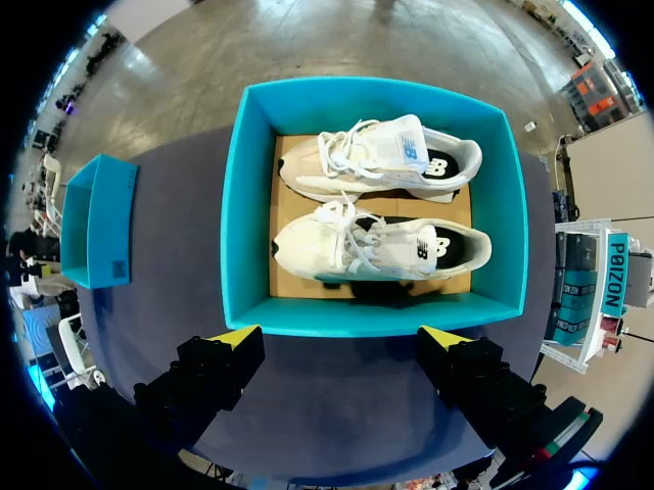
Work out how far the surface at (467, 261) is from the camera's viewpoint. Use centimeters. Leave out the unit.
25.9

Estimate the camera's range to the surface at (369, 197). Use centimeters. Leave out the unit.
33.6

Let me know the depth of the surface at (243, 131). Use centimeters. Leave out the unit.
21.0

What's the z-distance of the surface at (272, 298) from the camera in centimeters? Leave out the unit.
32.7

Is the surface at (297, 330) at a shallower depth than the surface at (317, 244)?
Yes

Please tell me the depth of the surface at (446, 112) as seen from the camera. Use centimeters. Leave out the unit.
23.9

